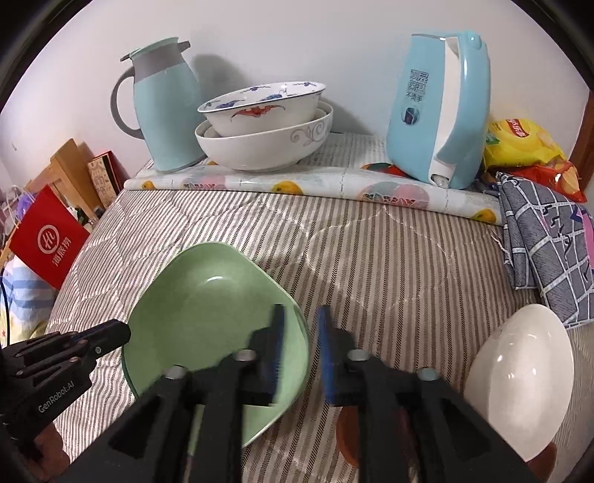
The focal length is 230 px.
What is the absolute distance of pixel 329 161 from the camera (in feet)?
1.019

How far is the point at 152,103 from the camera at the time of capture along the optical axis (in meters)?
0.241

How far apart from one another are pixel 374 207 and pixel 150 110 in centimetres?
36.5

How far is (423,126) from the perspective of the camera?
207 mm

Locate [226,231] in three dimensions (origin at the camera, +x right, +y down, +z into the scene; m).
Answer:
(-0.085, -0.025, 0.246)

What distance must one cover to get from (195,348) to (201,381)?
0.359 ft

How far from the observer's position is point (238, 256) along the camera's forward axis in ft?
0.566

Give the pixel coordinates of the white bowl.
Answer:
[520, 382]

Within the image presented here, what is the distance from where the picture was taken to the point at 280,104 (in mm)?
209

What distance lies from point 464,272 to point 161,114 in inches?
18.08

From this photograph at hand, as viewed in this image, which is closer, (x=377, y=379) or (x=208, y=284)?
(x=377, y=379)

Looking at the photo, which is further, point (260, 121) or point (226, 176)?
point (226, 176)

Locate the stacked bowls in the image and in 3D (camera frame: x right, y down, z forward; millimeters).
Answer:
[263,126], at (-43, -145, 228)

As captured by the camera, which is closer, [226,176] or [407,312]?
[407,312]

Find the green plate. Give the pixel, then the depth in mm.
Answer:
(208, 316), 170 mm

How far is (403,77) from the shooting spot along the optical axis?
0.662 ft

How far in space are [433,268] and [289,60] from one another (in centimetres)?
37.8

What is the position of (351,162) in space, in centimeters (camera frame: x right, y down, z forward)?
(7.1, -13.1, 30.4)

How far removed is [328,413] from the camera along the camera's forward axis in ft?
0.449

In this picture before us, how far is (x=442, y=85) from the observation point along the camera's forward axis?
0.517 ft
